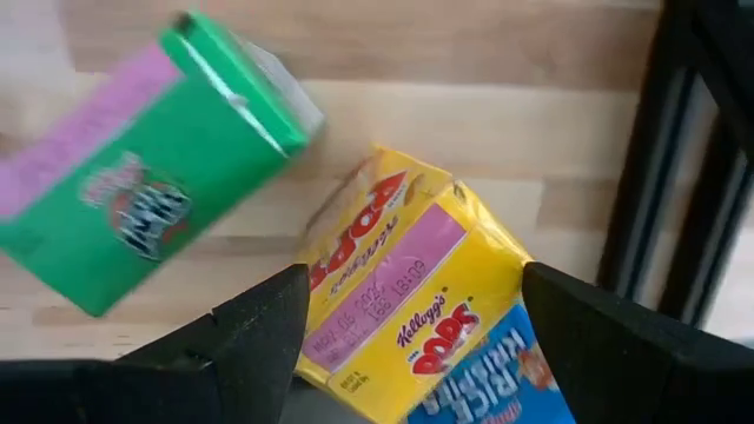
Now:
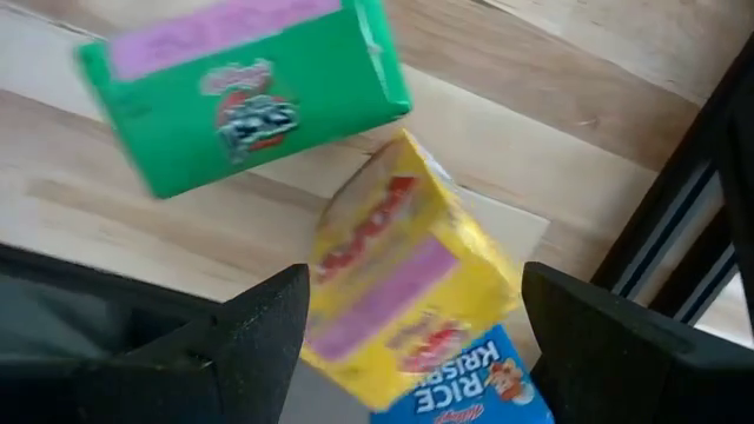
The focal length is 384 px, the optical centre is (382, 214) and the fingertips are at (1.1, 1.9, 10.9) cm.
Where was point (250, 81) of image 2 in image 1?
[126, 179]
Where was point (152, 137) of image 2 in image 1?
[58, 262]
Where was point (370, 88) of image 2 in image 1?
[249, 140]
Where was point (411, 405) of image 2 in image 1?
[450, 421]
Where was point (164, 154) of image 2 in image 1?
[77, 275]
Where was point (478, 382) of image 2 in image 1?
[511, 377]
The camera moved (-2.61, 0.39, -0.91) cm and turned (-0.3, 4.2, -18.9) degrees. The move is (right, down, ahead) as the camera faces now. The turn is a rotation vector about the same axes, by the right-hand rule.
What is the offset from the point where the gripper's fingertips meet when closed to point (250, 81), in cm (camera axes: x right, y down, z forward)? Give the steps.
In image 1: (126, 179)
Lens distortion: small
With the camera's turn undone = (126, 179) rotated by (0.3, -4.2, 18.9) degrees = (111, 85)
Shift in x = 111 − 250 = -139 px
Pixels from centre = 111 − 382 = -271 px
Depth = (focal length × move right − pixels from centre × move ahead) / shift = (384 × (-2.61) − (-271) × (-0.91)) / (-139) = (-1002.24 − 246.61) / (-139) = -1248.85 / (-139) = 9.0 cm
Right of the camera = (x − centre x) × depth / focal length = (250 − 382) × 9.0 / 384 = -3.1 cm
Down from the camera = (y − centre y) × depth / focal length = (81 − 214) × 9.0 / 384 = -3.1 cm
From the fingertips = (right, down, depth) − fingertips = (-3.1, -3.1, 9.0) − (1.1, 1.9, 10.9) = (-4.2, -5.0, -1.9) cm
If I closed now, would that point be between the fingertips? no
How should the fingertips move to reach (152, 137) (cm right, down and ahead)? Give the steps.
In image 1: (58, 262)
Lens distortion: small
With the camera's turn undone = (58, 262) rotated by (0.3, -4.2, 18.9) degrees = (9, 143)
Shift in x = 9 − 152 = -143 px
Pixels from centre = 9 − 382 = -373 px
Depth = (focal length × move right − pixels from centre × move ahead) / shift = (384 × (-2.61) − (-373) × (-0.91)) / (-143) = (-1002.24 − 339.43) / (-143) = -1341.67 / (-143) = 9.4 cm
Right of the camera = (x − centre x) × depth / focal length = (152 − 382) × 9.4 / 384 = -5.6 cm
Down from the camera = (y − centre y) × depth / focal length = (137 − 214) × 9.4 / 384 = -1.9 cm
From the fingertips = (right, down, depth) − fingertips = (-5.6, -1.9, 9.4) − (1.1, 1.9, 10.9) = (-6.7, -3.8, -1.5) cm
If I closed now, would that point be between the fingertips? no
